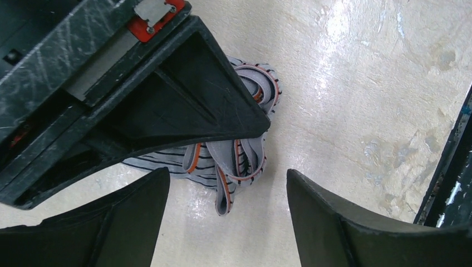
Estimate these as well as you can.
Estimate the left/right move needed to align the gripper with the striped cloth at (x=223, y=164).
Seen from the wrist camera, the striped cloth at (x=223, y=164) is offset from the fingertips by 0.2 cm left.
